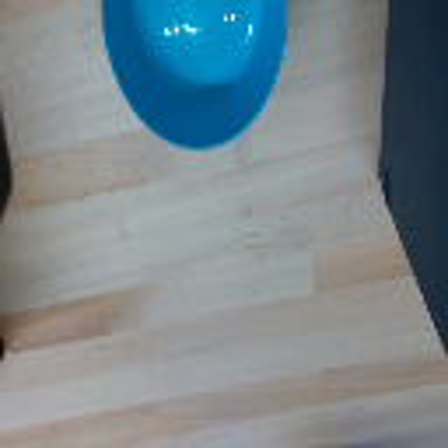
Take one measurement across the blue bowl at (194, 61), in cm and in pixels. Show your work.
Actual size ≈ 11.3 cm
Edges: (117, 75), (274, 75)
Apparent size = 274 - 117 = 157 px
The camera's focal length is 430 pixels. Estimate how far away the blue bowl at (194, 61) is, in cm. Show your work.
Depth = focal length * actual size / apparent size = 430 * 11.3 / 157 = 30.9 cm
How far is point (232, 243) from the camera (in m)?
0.384
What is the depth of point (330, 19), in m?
0.325
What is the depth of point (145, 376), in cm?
43.3
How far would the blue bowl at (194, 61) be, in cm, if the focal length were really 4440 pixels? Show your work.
Depth = focal length * actual size / apparent size = 4440 * 11.3 / 157 = 319.6 cm
